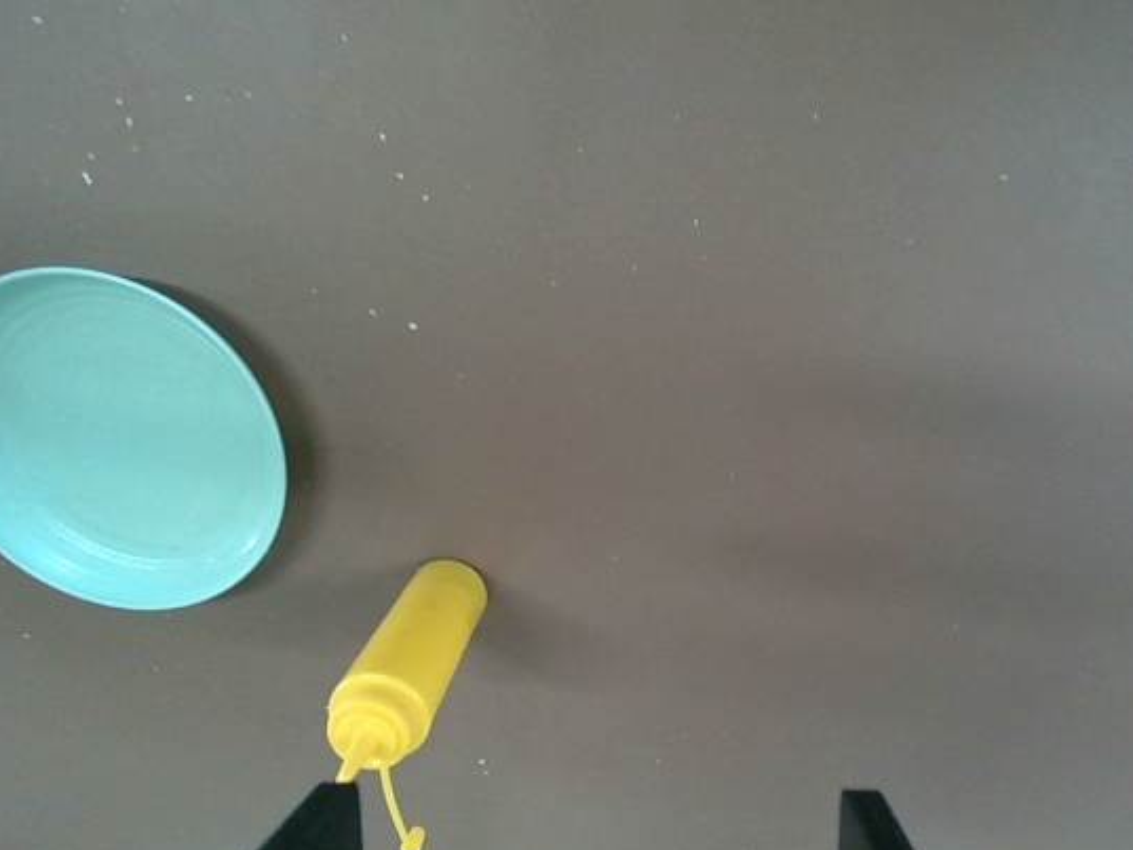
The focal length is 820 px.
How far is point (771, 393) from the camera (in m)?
0.459
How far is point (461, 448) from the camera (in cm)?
47.4
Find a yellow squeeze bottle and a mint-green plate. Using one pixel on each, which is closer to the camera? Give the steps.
Yellow squeeze bottle: pixel (408, 665), depth ≈ 39.1 cm
Mint-green plate: pixel (119, 433), depth ≈ 46.9 cm
Compare the depths: 39.1 < 46.9
Closer: yellow squeeze bottle
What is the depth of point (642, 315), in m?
0.445
